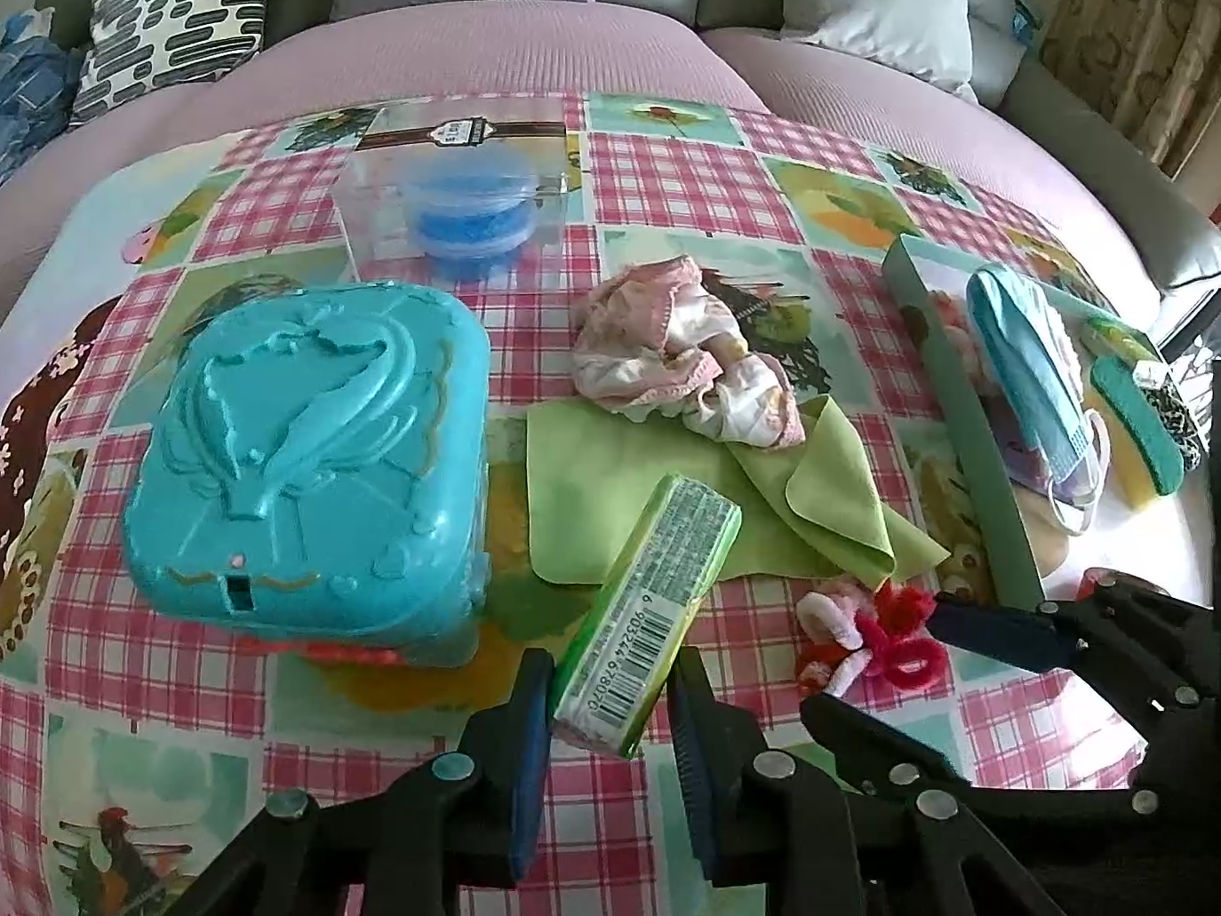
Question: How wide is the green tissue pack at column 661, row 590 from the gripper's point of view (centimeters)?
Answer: 2.1 centimeters.

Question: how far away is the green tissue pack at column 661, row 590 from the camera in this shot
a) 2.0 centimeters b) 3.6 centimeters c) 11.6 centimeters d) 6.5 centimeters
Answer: c) 11.6 centimeters

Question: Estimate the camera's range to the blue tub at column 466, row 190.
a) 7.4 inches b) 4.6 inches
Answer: a) 7.4 inches

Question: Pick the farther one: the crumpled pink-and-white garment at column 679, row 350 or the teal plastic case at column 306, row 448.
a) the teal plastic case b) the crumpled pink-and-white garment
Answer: b) the crumpled pink-and-white garment

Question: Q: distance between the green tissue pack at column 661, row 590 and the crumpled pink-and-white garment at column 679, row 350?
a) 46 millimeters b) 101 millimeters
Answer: b) 101 millimeters

